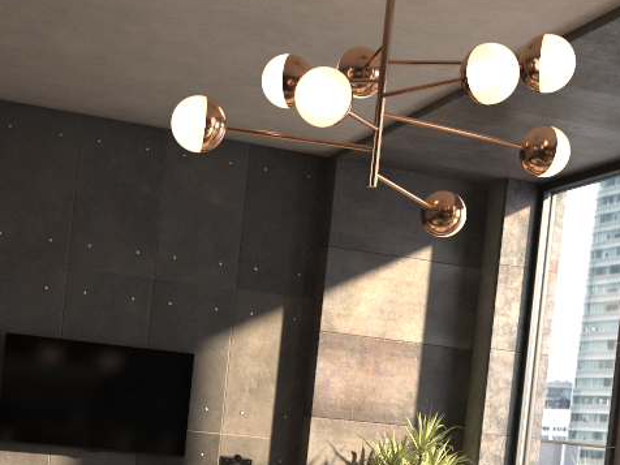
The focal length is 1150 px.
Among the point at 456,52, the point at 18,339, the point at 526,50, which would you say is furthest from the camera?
the point at 18,339

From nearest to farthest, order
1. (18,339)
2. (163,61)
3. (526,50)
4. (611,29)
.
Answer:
(526,50), (611,29), (163,61), (18,339)

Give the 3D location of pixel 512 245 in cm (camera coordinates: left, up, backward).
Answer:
(-143, -10, -825)

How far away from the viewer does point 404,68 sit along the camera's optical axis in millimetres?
6231

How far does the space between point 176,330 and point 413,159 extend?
1988 millimetres

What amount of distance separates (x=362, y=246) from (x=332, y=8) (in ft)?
9.81

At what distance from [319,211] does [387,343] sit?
1.05 meters

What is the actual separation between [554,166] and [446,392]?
4092 millimetres

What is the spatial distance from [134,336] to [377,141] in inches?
158

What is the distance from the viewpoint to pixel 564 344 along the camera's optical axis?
7762mm

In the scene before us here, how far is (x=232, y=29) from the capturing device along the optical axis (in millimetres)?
5888

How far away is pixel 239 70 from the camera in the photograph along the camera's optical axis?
6568 millimetres

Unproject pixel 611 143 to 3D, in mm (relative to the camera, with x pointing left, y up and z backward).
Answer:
(-1801, 514, -7113)

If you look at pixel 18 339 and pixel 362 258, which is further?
pixel 362 258

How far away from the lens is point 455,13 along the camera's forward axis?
537 cm

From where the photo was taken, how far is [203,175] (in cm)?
811

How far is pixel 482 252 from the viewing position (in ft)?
28.0

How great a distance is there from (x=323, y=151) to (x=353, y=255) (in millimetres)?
754

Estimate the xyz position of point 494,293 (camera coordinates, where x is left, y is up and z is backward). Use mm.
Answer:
(-1301, -432, -8198)

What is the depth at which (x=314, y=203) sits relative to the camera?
836 cm

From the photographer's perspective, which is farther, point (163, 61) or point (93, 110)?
point (93, 110)

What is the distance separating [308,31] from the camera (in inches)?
229

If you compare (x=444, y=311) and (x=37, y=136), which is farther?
(x=444, y=311)
